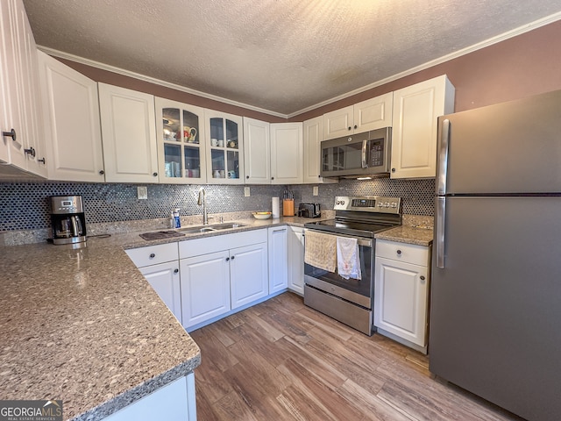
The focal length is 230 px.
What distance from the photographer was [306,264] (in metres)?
2.44

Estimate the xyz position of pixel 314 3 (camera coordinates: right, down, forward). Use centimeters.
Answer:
(19, -119, 133)

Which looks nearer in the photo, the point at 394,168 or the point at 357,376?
the point at 357,376

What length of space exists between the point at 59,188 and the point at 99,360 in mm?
1982

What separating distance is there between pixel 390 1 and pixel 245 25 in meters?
0.87

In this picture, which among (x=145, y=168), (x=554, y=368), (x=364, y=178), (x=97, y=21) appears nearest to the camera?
(x=554, y=368)

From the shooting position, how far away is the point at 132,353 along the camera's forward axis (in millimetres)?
520

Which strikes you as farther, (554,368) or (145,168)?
(145,168)

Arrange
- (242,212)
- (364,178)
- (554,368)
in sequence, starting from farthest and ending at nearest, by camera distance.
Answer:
(242,212)
(364,178)
(554,368)

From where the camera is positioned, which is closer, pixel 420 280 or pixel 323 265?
pixel 420 280

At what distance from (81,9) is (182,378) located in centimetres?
200

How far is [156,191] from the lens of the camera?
7.54 ft

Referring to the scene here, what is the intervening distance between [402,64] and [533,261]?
5.74 ft

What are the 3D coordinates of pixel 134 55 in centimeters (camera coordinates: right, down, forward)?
(-114, -121, 180)

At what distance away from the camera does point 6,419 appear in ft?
1.24

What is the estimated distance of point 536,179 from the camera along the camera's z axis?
3.65 ft

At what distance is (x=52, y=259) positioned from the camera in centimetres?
128

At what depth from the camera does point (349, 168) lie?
7.48 feet

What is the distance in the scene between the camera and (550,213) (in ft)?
3.56

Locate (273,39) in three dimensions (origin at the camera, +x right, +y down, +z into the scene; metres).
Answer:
(-0.05, -1.21, 1.63)

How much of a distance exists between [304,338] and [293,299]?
2.28ft

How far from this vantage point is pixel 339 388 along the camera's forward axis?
1.45m

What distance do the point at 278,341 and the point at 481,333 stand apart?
4.44 feet
